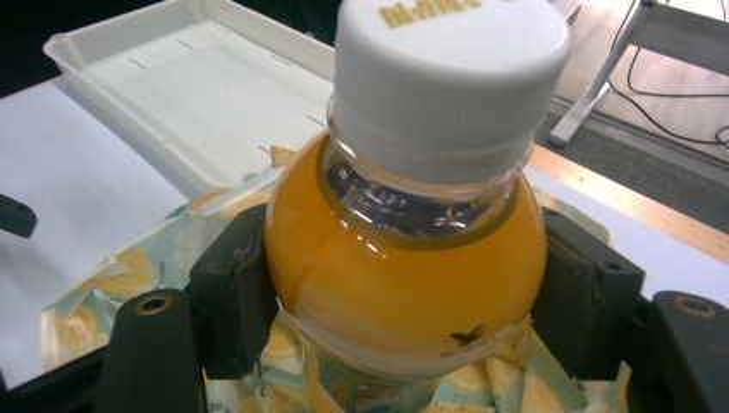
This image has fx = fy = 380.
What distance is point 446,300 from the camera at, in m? It's about 0.066 m away.
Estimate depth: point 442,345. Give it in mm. Maybe 68 mm.
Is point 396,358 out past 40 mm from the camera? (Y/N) Y
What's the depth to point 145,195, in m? The camera is 0.316 m from point 145,195.
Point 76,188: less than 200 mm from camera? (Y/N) N
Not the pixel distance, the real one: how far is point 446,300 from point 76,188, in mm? Straight line: 363 mm.
